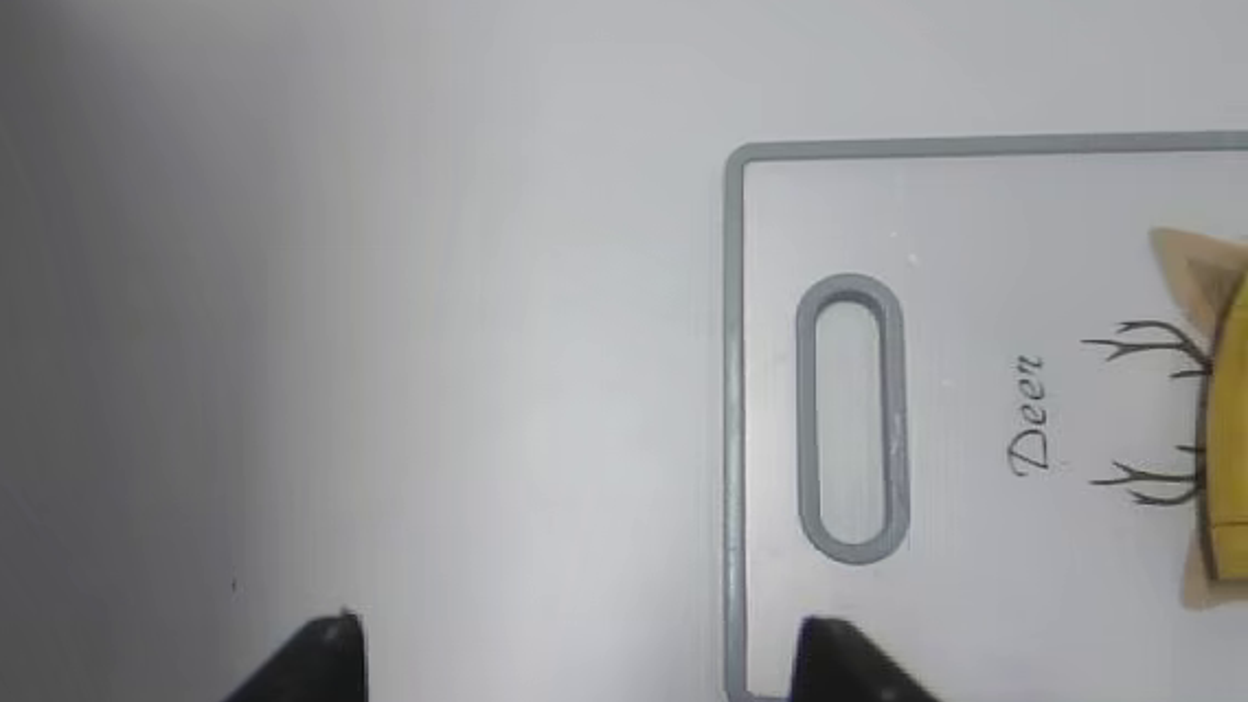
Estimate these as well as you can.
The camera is 43 cm above the table.
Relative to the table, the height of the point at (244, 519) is 0 cm.
